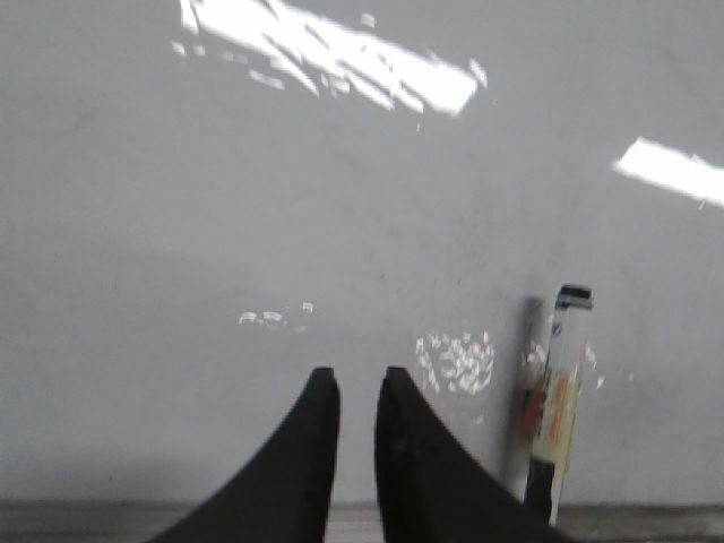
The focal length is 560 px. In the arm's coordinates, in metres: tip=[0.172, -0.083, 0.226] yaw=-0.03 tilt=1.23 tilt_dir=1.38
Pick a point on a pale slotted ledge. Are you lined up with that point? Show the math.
Pale slotted ledge: at (39, 523)
Spot straight below the gripper: (360, 407)
Gap right in the picture: about -0.056 m
Gap up in the picture: about 0.018 m, after correcting for the viewing angle (in raw pixels, the point is below the landing spot)
Picture right, in the arm's axes = (cos(yaw), sin(yaw)) = (cos(-0.03), sin(-0.03)) = (1.000, -0.030)
Picture up, in the arm's axes = (-sin(yaw), cos(yaw)) = (0.030, 1.000)
Move = gap right * picture right + gap up * picture up = -0.056 * (1.000, -0.030) + 0.018 * (0.030, 1.000) = (-0.055, 0.020) m
Goal = tip + move = (0.172, -0.083) + (-0.055, 0.020) = (0.117, -0.063) m
Length of the move = sqrt((-0.055)^2 + 0.020^2) = 0.059 m
Lined up (within 0.02 m)? 0.059 >= 0.02, so no
